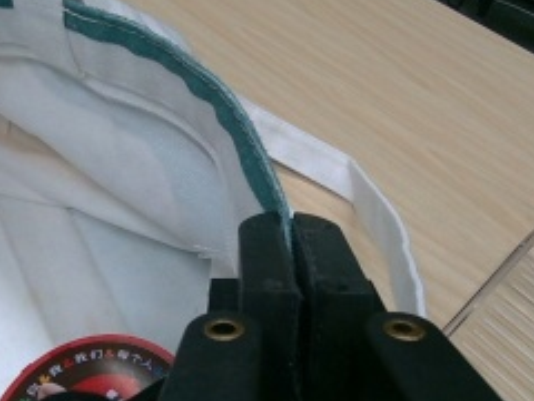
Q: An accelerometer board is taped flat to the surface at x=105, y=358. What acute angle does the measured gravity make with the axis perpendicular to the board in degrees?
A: 2
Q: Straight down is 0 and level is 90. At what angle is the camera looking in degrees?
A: 38
